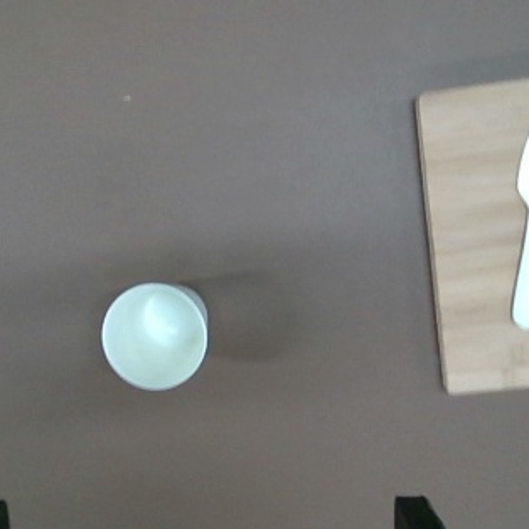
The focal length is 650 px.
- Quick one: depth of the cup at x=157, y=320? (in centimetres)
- Its depth is about 52.9cm.
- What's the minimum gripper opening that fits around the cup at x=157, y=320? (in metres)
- 0.085m wide.
